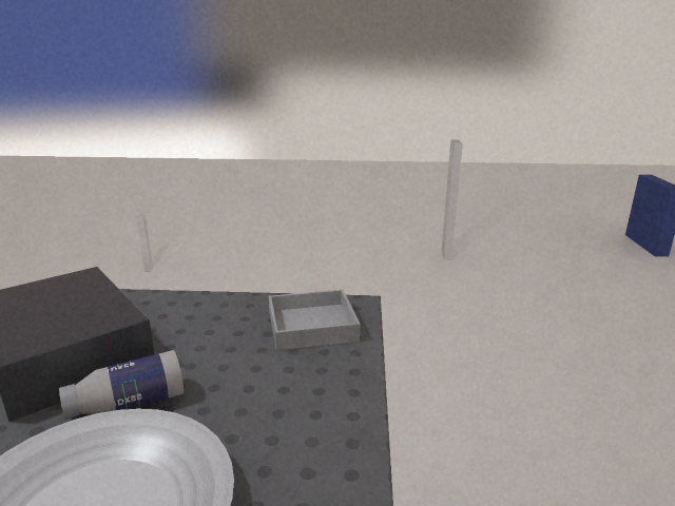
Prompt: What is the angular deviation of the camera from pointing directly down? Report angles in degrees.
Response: 68°.

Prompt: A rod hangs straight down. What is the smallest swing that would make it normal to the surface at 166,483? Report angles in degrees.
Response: 1°.

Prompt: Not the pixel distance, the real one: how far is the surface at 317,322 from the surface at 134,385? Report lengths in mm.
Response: 248 mm.

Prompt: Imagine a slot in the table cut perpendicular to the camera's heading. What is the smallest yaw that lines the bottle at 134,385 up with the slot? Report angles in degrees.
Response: 29°.

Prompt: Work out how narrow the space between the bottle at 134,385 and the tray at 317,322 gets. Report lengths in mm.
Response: 118 mm.

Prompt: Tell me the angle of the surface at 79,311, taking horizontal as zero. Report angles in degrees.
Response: 0°.

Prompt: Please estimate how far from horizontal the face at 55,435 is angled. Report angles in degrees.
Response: 24°.

